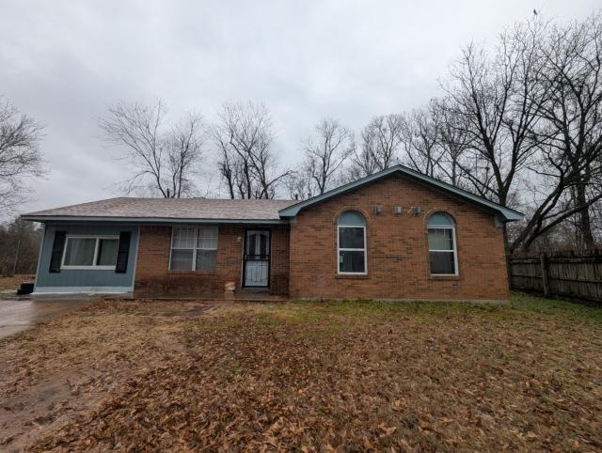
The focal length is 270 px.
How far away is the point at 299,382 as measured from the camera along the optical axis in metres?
3.63

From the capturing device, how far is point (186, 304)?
28.3ft

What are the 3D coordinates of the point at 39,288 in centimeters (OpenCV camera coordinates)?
(-959, 226, 1009)

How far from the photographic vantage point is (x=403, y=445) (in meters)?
2.52

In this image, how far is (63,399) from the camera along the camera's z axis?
329cm

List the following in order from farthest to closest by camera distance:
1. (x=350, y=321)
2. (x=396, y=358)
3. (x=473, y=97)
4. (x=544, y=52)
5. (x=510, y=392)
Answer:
(x=473, y=97)
(x=544, y=52)
(x=350, y=321)
(x=396, y=358)
(x=510, y=392)

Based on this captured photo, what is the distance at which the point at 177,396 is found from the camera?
329cm

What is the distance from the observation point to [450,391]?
3.45 metres

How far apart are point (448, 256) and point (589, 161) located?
10177 mm

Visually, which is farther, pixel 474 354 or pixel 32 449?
pixel 474 354

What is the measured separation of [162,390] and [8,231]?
1159 inches

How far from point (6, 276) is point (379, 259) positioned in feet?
76.6

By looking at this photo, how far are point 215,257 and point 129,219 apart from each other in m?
3.35

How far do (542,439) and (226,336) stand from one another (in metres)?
4.75

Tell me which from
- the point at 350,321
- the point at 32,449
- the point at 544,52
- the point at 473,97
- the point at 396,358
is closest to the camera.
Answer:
the point at 32,449

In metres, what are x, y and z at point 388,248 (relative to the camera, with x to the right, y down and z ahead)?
(3.02, 0.76, 9.43)

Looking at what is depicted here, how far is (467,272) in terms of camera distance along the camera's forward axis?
9.33m

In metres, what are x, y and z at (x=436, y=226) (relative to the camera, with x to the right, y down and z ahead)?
(4.79, 0.02, 9.67)

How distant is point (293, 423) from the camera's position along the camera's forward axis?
281 cm

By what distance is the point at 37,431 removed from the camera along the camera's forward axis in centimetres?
270

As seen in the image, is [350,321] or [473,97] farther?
[473,97]

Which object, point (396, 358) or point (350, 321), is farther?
point (350, 321)

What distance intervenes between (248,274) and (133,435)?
324 inches
